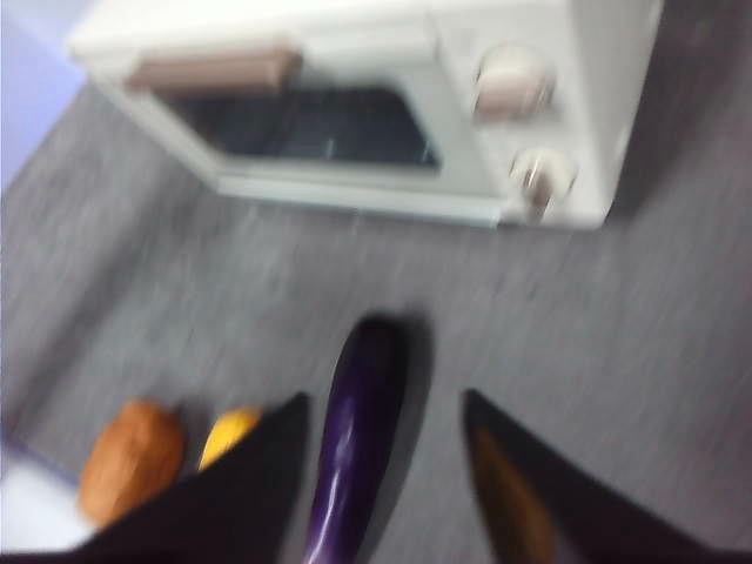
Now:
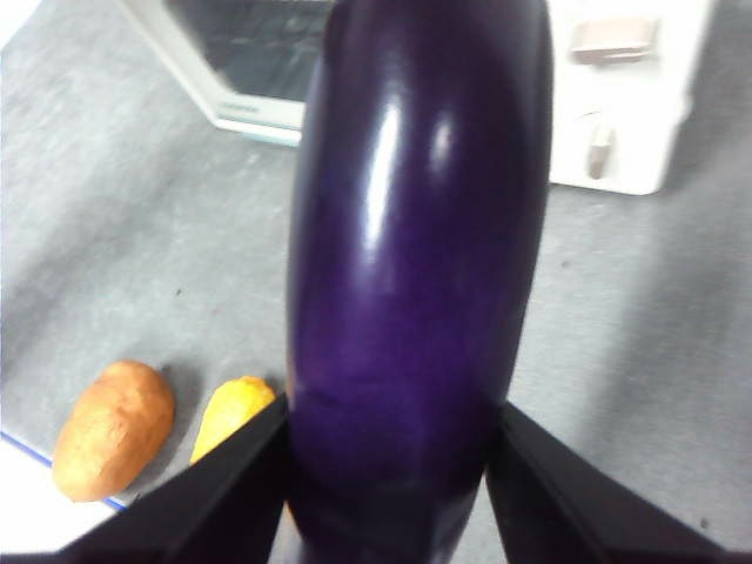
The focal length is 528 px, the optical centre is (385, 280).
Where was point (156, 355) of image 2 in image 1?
[171, 394]
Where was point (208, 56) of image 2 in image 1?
[200, 129]
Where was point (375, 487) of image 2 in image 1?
moved
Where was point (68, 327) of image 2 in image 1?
[98, 373]
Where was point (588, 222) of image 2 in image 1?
[548, 250]
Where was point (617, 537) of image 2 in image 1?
on the gripper
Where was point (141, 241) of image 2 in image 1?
[159, 292]
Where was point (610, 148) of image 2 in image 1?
[541, 186]
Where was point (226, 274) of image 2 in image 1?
[229, 318]
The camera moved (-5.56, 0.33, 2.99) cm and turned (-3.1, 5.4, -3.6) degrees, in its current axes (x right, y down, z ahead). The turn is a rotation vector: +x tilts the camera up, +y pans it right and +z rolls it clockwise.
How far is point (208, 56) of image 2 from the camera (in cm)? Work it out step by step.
In image 1: (200, 129)
Lens distortion: small
Without the rotation = (200, 129) rotated by (3.1, -5.4, 3.6) degrees = (150, 77)
Shift in x = 150 - 208 = -58 px
Pixels from centre = 150 - 385 = -235 px
Depth = (focal length * move right - pixels from centre * move ahead) / shift = (528 * (-5.56) - (-235) * 2.99) / (-58) = (-2935.68 - (-702.65)) / (-58) = -2233.03 / (-58) = 38.5 cm
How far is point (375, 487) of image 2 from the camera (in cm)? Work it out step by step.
In image 1: it moved, so can't triangulate
Depth ~ 8.9 cm
